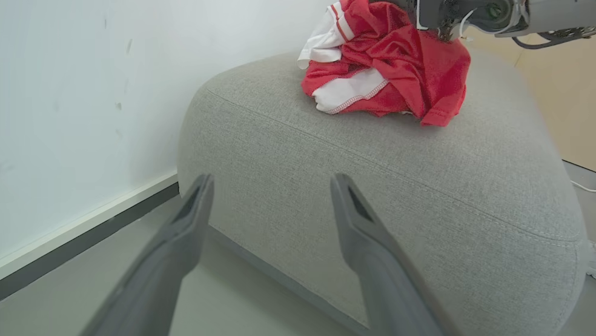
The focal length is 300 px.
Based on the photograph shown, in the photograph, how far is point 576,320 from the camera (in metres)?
0.641

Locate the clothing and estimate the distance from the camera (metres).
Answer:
(396, 63), 0.356 metres

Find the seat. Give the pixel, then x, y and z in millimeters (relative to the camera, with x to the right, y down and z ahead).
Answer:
(458, 171), at (176, 4, 340)

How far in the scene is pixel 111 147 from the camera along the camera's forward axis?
0.483 meters

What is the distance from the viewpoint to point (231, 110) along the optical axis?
0.403 metres

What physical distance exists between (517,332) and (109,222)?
24.82 inches

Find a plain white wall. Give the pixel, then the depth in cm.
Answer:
(4,63), 30.4 cm

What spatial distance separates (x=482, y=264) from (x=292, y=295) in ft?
1.067

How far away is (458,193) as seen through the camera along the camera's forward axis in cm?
32.8

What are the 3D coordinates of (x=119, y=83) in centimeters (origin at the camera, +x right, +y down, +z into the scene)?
(-28.5, -13.6, 44.7)

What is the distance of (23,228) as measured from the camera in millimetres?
399

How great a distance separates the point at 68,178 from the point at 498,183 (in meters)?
0.588

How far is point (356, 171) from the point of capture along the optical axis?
0.352 metres

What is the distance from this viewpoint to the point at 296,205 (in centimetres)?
38.2

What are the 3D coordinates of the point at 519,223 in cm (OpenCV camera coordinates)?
(22.1, 5.6, 30.9)

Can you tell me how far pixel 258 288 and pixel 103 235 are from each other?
31.0cm

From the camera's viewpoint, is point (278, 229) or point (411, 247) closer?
point (411, 247)

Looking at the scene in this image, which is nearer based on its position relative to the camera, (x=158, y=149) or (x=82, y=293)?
(x=82, y=293)

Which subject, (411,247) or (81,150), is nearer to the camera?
(411,247)

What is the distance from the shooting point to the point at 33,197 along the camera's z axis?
396mm
